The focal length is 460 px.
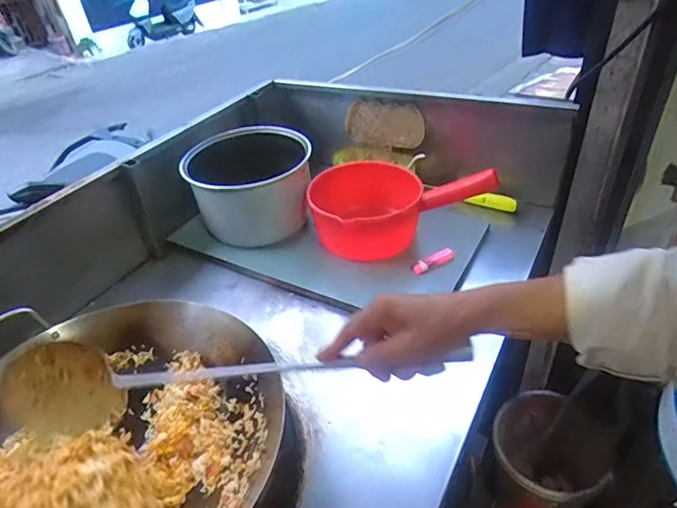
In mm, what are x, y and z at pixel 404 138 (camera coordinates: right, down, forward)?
(134, -233, 936)

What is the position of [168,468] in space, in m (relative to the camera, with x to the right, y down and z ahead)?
(-0.190, 0.239, 0.516)

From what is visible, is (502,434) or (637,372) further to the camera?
(502,434)

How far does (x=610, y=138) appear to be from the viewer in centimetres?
82.8

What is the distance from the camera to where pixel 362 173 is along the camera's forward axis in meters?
0.823

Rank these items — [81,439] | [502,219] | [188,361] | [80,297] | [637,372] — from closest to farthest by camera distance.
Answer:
[637,372]
[81,439]
[188,361]
[80,297]
[502,219]

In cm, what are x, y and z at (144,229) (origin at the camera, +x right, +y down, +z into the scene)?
(-34.0, -4.3, 81.1)

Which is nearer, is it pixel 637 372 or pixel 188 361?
pixel 637 372

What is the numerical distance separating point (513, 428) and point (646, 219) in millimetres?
617

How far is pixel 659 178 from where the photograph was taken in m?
0.812

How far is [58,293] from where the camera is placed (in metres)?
0.766

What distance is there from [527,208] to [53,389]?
0.795 meters

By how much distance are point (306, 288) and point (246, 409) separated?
0.250 m

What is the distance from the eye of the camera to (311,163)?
106.4 cm

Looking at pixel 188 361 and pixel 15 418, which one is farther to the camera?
pixel 188 361

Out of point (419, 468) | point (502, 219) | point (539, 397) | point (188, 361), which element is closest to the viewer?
point (419, 468)

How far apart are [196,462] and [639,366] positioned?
0.455 metres

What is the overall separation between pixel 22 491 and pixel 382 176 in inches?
25.51

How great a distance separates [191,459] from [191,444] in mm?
17

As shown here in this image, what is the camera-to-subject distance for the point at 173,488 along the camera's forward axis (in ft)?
1.650

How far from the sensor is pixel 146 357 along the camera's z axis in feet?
1.985

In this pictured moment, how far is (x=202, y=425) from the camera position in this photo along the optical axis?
1.814ft

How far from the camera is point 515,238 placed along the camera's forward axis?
0.843 metres
